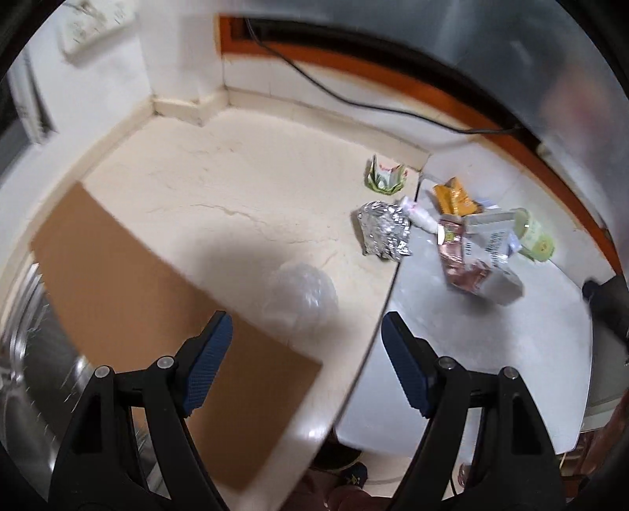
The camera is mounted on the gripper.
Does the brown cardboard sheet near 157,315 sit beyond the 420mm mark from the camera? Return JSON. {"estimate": false}
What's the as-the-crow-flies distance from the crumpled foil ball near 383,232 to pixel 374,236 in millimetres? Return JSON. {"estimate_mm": 13}
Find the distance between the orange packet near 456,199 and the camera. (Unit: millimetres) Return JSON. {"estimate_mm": 329}
